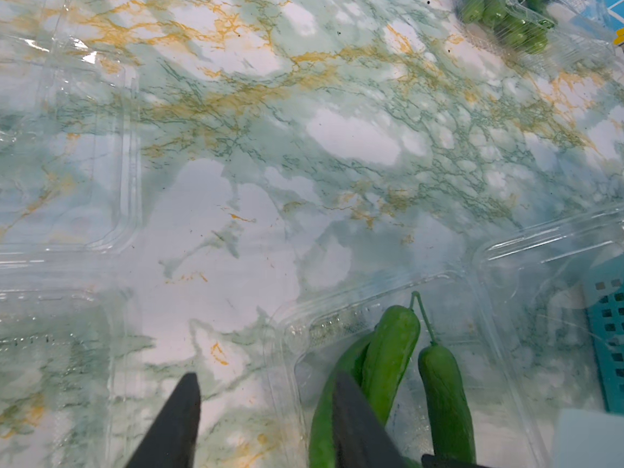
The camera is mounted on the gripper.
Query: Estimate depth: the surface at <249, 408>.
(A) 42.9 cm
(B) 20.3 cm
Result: B
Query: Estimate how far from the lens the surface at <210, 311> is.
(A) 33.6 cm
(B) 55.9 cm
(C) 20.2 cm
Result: C
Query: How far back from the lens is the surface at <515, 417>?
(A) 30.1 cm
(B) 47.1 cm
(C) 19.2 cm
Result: A
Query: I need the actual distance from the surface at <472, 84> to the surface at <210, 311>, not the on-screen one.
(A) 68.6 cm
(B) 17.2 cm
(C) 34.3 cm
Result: C
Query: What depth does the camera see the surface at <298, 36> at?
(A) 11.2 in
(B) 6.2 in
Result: A
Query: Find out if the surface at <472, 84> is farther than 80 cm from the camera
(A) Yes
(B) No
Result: B
